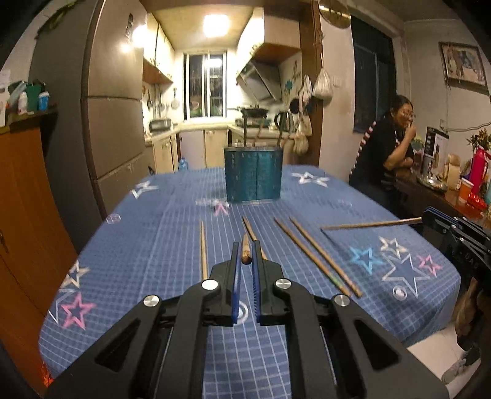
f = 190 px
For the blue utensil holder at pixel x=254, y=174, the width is 14.5 centimeters.
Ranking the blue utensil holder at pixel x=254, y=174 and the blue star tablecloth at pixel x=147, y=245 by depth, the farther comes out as the blue utensil holder.
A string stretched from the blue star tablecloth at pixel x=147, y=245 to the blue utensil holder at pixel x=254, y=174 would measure 29.1 centimeters.
